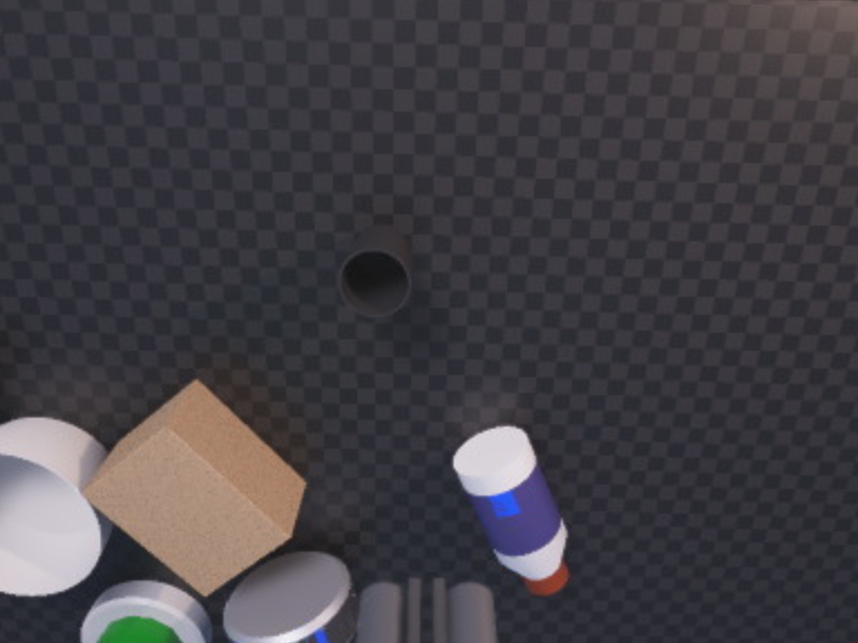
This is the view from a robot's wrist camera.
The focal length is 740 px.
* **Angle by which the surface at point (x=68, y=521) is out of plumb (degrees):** 89°
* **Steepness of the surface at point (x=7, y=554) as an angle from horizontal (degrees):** 82°
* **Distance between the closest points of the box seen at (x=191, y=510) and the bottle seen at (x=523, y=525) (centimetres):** 10.3 cm
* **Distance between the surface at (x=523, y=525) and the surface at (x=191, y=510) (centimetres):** 19.9 cm
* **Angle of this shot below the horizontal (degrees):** 67°
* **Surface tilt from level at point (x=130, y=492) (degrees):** 0°
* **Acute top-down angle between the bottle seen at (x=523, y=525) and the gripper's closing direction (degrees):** 67°
